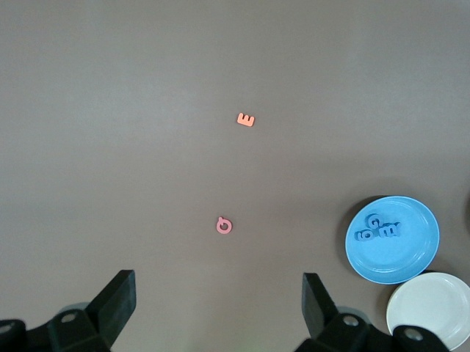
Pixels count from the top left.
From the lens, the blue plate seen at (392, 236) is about 61.3cm away.
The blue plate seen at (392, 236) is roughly 19.3cm across.
